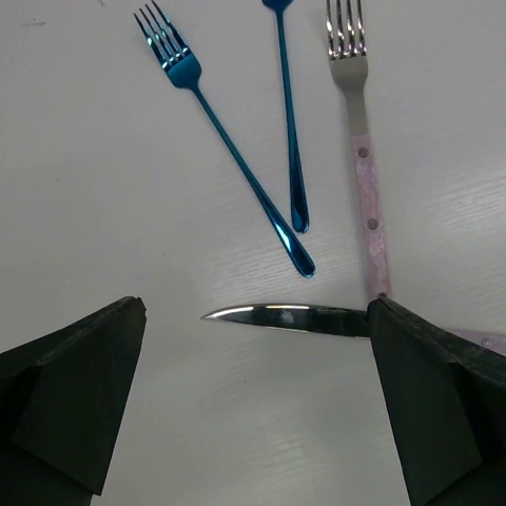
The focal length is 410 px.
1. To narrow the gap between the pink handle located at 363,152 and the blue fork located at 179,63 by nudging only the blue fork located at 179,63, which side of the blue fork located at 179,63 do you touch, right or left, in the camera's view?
Left
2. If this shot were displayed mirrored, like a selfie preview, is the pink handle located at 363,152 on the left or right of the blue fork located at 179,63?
Left
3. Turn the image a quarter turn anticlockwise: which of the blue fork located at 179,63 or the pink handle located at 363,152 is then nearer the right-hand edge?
The pink handle
